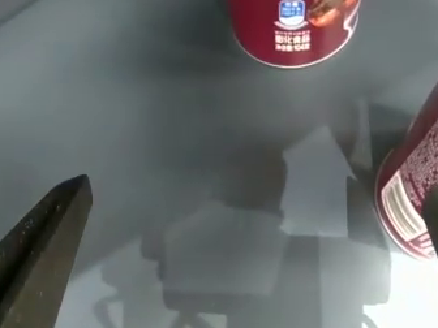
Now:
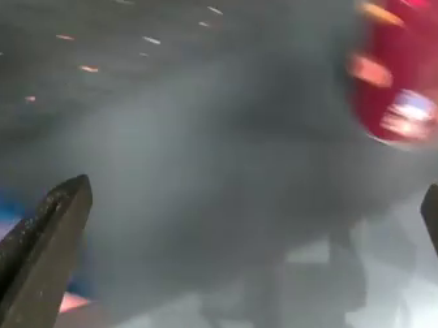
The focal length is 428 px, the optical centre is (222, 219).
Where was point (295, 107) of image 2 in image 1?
[162, 36]
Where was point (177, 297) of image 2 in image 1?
hidden
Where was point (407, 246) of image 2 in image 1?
[307, 190]
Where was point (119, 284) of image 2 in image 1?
out of view
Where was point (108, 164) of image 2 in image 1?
out of view
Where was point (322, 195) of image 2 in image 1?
[203, 142]
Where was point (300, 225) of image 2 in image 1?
[180, 183]
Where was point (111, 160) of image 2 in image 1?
out of view
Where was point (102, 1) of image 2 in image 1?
out of view
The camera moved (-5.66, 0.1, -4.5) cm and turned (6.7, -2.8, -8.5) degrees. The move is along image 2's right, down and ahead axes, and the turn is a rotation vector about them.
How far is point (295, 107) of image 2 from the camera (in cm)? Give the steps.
Match in image 1: (162, 36)
Lens distortion: small
Corrected for the turn = (162, 36) rotated by (-6.7, 2.8, 8.5) degrees = (208, 88)
Disparity in x = 208 - 295 = -87 px
Pixels from centre = 208 - 222 = -14 px
Depth = (focal length × move right - pixels from centre × move ahead) / disparity = (428 × (-5.66) - (-14) × (-4.5)) / (-87) = (-2422.48 - 63) / (-87) = -2485.48 / (-87) = 28.6 cm
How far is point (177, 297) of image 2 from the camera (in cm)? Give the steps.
Match in image 1: hidden, so can't triangulate
Estimated depth ≈ 25.4 cm
